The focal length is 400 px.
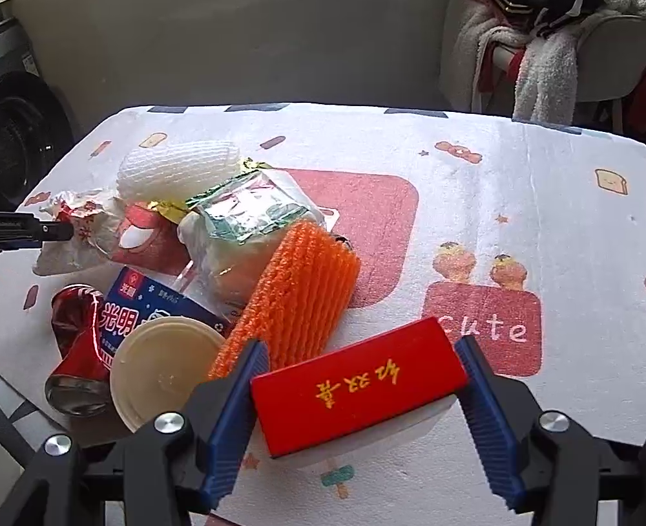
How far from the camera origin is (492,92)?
3.134 ft

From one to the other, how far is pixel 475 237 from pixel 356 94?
3.444 feet

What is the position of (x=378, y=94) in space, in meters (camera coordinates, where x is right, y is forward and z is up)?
(0.181, 1.246, 0.565)

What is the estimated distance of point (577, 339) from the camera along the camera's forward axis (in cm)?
24.8

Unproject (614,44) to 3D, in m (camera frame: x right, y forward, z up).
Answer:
(0.648, 0.615, 0.494)

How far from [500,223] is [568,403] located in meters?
0.182

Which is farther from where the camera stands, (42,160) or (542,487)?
(42,160)

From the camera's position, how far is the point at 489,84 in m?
0.940

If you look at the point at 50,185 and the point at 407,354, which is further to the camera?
the point at 50,185

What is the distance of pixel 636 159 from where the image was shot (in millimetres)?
382

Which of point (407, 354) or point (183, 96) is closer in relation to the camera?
point (407, 354)

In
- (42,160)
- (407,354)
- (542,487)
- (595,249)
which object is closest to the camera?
(542,487)

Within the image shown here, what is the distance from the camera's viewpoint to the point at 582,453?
6.1 cm

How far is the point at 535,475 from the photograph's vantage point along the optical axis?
0.062 meters

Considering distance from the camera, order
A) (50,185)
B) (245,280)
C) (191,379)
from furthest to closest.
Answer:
(50,185) > (245,280) > (191,379)

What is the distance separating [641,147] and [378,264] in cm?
42.3

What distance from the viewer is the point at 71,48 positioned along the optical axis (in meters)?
0.929

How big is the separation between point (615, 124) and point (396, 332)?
119.9 centimetres

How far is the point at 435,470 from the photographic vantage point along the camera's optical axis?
212 mm

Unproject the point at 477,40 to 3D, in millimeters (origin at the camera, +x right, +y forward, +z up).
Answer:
(405, 891, 599)

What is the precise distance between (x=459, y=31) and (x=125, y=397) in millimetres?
1175

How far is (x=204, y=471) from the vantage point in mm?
72

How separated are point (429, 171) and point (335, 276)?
0.230 metres
